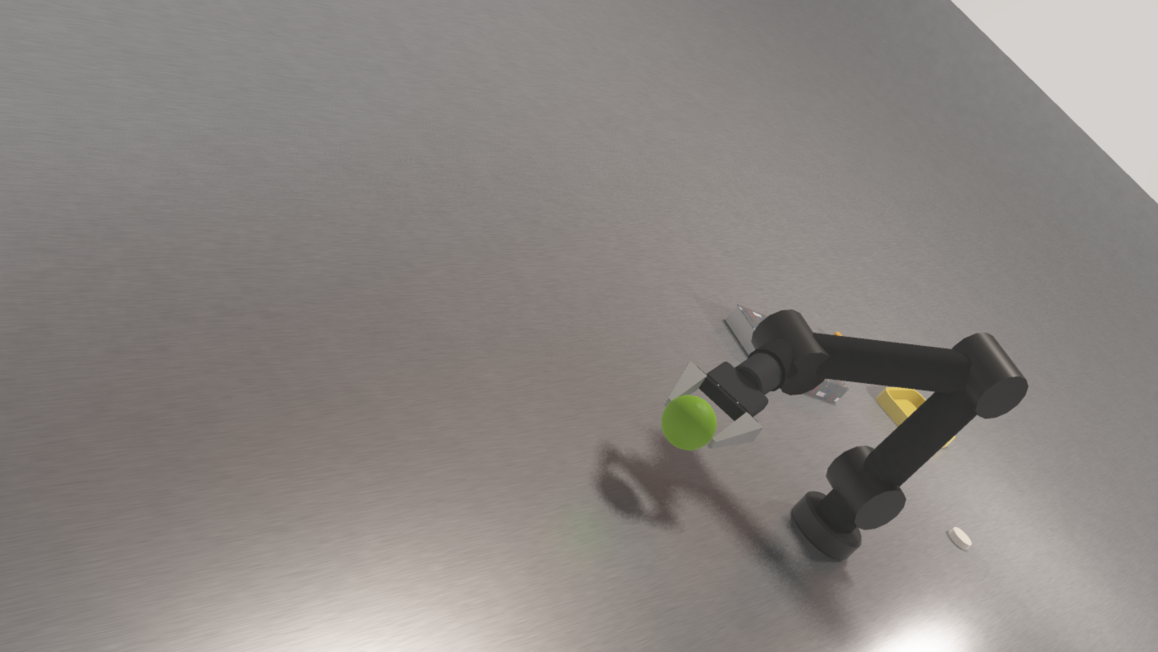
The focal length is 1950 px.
nearer the camera? the surface at (x=781, y=250) or the surface at (x=814, y=531) surface at (x=814, y=531)
Not the pixel distance, the real one: how far is the surface at (x=814, y=531) from the cap at (x=959, y=538), in metres? No need to be exact. Just the number. 0.5
Next, the distance between the surface at (x=514, y=410) and the surface at (x=160, y=402). Give it in metres. No need to be exact. Just the number. 0.6
When you look at this photo, can you tell me which of the two, the cap at (x=959, y=538) or the surface at (x=935, y=124), is positioned farther away from the camera that took it? surface at (x=935, y=124)
Tell me the distance between the camera and the surface at (x=769, y=367). Give it in metres. No need to be exact. Just the number. 2.6
Which is farther from the spot the photo was taken from, the surface at (x=160, y=402) or the surface at (x=716, y=376)? surface at (x=716, y=376)
From the camera, how far is the surface at (x=514, y=410), in metres? No need to be exact. Just the number. 2.4
